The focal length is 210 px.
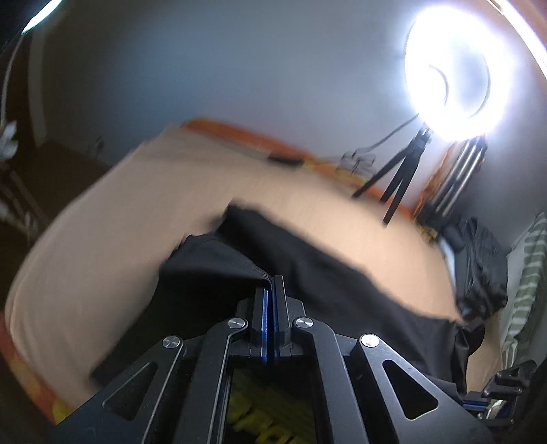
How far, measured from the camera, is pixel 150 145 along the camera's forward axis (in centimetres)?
33.3

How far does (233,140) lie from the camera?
0.427 m

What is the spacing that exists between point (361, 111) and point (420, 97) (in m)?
0.169

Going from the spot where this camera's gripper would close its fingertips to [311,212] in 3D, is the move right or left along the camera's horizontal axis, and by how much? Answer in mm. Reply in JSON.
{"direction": "right", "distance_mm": 68}

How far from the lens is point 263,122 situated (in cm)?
47.4

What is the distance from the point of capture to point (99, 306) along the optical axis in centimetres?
14.8

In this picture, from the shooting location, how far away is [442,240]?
1.415ft

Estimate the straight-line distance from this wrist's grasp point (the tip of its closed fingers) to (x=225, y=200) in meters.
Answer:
0.194

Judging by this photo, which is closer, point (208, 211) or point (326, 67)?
point (208, 211)

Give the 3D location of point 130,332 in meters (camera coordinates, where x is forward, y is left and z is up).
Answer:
(0.146, 0.131, -0.098)

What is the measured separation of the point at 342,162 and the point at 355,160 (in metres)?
0.035

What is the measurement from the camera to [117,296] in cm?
16.3

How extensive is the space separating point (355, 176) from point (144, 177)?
18.44 inches

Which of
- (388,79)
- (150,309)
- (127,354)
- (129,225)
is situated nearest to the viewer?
(127,354)

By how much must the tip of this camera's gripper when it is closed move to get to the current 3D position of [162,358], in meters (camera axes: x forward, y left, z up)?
(-0.074, 0.038, -0.011)

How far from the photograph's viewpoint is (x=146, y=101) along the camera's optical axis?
19.16 inches

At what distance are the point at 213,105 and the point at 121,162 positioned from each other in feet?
0.970

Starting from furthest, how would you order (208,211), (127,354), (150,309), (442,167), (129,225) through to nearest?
(442,167), (208,211), (129,225), (150,309), (127,354)

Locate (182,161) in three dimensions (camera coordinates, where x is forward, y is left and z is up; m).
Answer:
(0.328, 0.152, 0.114)

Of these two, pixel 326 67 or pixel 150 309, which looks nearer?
pixel 150 309

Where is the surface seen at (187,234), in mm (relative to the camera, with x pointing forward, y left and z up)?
(241, 100, -8)

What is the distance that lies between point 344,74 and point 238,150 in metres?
0.288

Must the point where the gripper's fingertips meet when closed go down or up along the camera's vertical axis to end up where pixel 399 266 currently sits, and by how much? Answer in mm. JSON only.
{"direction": "down", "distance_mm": 37}

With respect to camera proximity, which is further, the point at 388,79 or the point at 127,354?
the point at 388,79

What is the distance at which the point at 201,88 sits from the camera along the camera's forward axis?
44.0cm

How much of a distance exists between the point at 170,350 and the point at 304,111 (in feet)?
1.635

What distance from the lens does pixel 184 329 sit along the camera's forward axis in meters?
0.154
